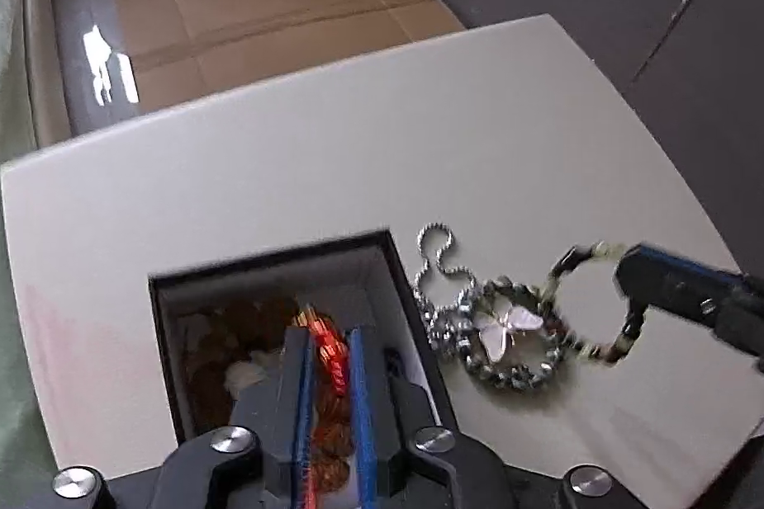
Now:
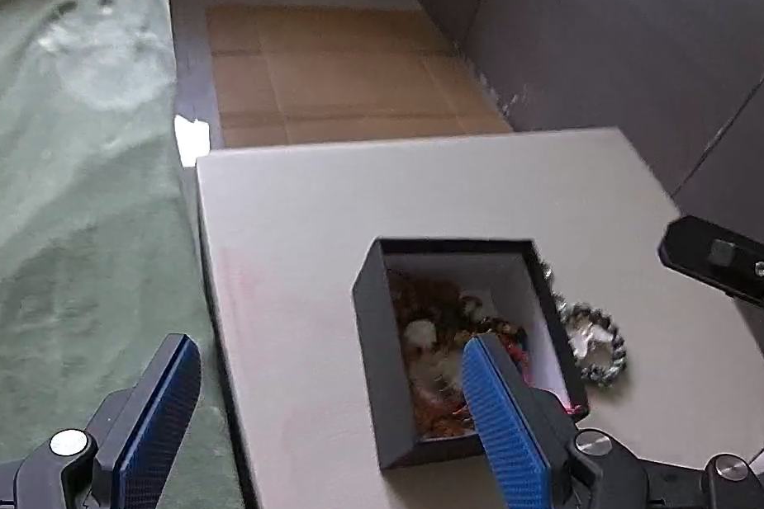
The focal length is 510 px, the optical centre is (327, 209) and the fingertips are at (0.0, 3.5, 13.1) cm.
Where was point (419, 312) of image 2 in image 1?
[240, 346]
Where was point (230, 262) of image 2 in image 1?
[36, 303]
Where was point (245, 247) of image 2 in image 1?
[51, 281]
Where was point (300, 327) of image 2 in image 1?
[121, 366]
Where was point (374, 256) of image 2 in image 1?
[155, 297]
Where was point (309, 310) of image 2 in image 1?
[130, 343]
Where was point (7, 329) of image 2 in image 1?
out of view
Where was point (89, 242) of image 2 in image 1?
out of view
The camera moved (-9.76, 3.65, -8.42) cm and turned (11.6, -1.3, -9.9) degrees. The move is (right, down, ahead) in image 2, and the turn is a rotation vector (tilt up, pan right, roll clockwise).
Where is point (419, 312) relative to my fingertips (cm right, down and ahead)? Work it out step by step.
Match in image 1: (240, 346)
Lens distortion: small
Without the rotation = (240, 346) rotated by (-11.6, 1.3, 9.9) degrees = (212, 445)
Shift in x = 212 − 419 = -207 px
Pixels from centre = 212 − 327 = -115 px
Depth = (focal length × move right − pixels from centre × move ahead) / shift = (510 × (-9.76) − (-115) × (-8.42)) / (-207) = (-4977.6 − 968.3) / (-207) = -5945.9 / (-207) = 28.7 cm
Right of the camera ≈ 5.3 cm
Down from the camera ≈ 6.0 cm
From the fingertips = (right, down, depth) − fingertips = (5.3, 6.0, 28.7) − (0.0, 3.5, 13.1) = (5.3, 2.5, 15.6) cm
Between the fingers? no
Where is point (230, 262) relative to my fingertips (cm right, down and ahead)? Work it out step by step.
Match in image 1: (36, 303)
Lens distortion: too large to triangulate
Depth by eye ≈ 30.9 cm
Right of the camera ≈ -6.0 cm
Down from the camera ≈ 3.3 cm
From the fingertips = (right, down, depth) − fingertips = (-6.0, 3.3, 30.9) − (0.0, 3.5, 13.1) = (-6.0, -0.2, 17.8) cm
Between the fingers? no
